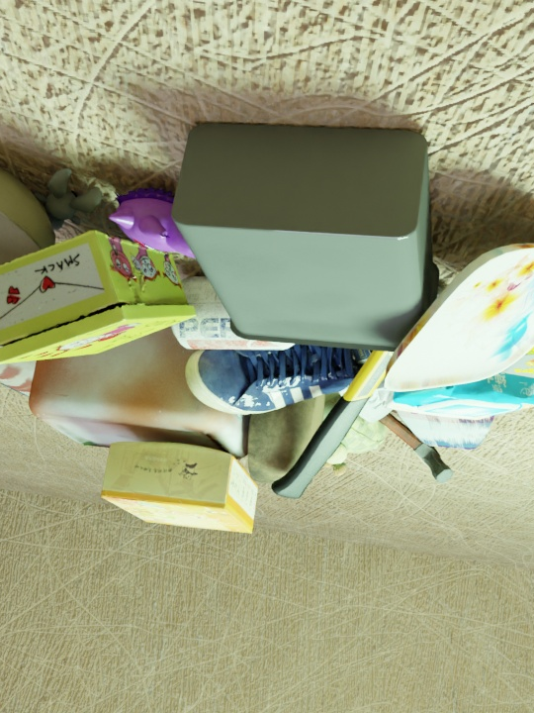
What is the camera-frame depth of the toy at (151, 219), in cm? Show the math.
Opposite edges: (109, 218), (192, 250)
True size across the line of sight ≈ 7.7 cm
Size in pixels = sqrt((192 - 109)^2 + (250 - 218)^2) = 89 px
Focal length ≈ 910 px
Depth = focal length * true size / size in pixels = 910 * 7.7 / 89 = 78.7 cm
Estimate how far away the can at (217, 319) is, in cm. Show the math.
Opposite edges: (186, 278), (281, 350)
True size across the line of sight ≈ 12.6 cm
Size in pixels = sqrt((281 - 186)^2 + (350 - 278)^2) = 119 px
Depth = focal length * true size / size in pixels = 910 * 12.6 / 119 = 96.4 cm
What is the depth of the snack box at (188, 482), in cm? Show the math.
Opposite edges: (103, 476), (256, 495)
True size across the line of sight ≈ 18.6 cm
Size in pixels = sqrt((256 - 103)^2 + (495 - 476)^2) = 154 px
Depth = focal length * true size / size in pixels = 910 * 18.6 / 154 = 109.9 cm
